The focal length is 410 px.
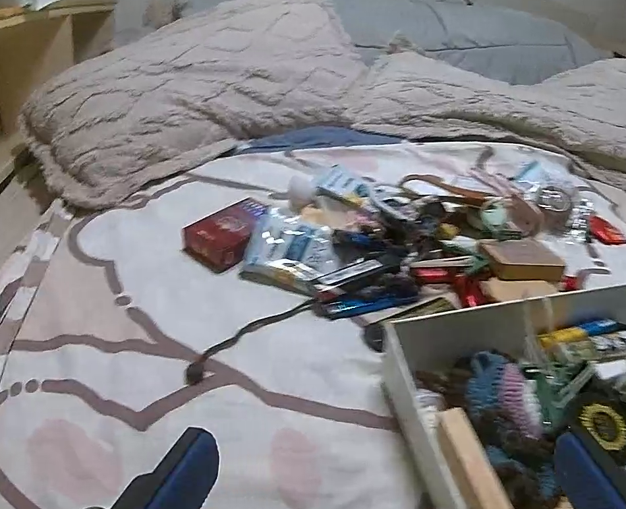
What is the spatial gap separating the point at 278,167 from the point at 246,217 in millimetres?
160

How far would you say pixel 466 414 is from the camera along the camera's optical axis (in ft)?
0.640

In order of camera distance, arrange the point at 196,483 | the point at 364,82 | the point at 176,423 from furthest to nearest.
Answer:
the point at 364,82 → the point at 176,423 → the point at 196,483

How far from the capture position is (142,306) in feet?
0.963

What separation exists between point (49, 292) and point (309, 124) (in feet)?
1.627

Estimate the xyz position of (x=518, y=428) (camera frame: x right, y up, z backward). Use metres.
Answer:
(0.107, -0.090, -0.180)

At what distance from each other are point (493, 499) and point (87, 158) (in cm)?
51.6

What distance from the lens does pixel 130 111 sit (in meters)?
0.479

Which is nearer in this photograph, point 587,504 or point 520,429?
point 587,504

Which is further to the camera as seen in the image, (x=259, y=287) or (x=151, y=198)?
(x=151, y=198)

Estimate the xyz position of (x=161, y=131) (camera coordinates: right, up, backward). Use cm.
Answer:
(-20.2, 16.4, -49.3)

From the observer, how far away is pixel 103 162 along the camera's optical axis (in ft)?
1.447

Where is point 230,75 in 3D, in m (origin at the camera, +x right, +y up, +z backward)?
(-0.143, 0.295, -0.616)

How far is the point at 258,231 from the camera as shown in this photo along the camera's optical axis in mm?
352

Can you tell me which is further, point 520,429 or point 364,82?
point 364,82

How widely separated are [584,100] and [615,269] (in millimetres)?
496

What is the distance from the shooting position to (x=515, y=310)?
0.242 meters

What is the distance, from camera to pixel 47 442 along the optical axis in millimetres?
186

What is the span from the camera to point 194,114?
535 mm

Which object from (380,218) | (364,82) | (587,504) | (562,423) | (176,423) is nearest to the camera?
(587,504)

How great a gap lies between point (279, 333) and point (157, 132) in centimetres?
34.9

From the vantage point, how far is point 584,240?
0.399 m

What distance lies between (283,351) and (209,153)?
36.5 cm
